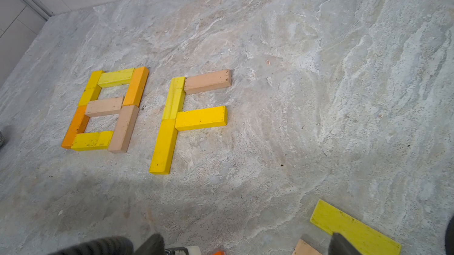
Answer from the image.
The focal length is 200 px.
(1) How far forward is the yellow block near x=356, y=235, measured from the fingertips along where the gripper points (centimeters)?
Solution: roughly 9.2 cm
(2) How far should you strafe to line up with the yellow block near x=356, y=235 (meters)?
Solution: right: 0.126 m
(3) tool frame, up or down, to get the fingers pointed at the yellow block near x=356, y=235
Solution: down
